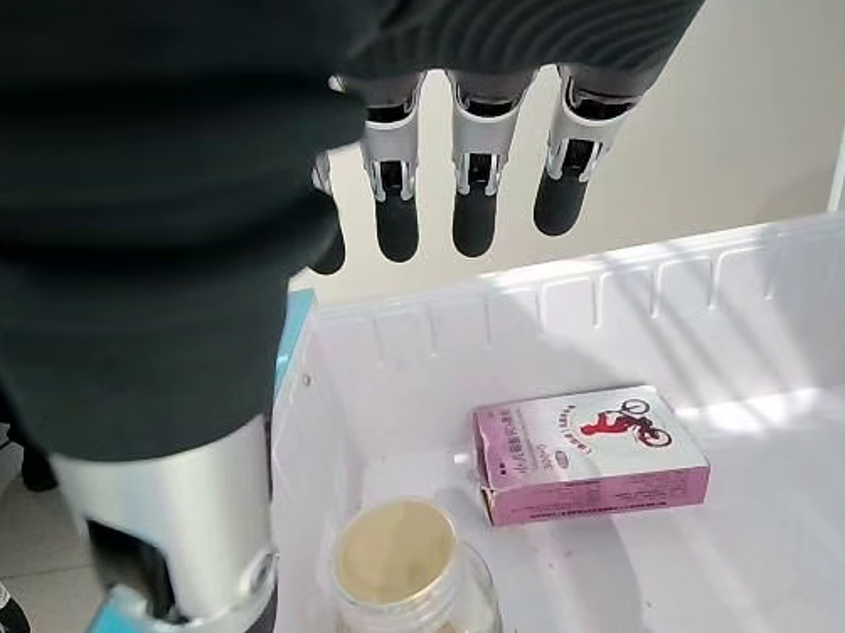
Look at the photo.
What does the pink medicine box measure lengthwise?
11.2 cm
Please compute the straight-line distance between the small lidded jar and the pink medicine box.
15.0 cm
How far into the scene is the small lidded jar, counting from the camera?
14.7 cm
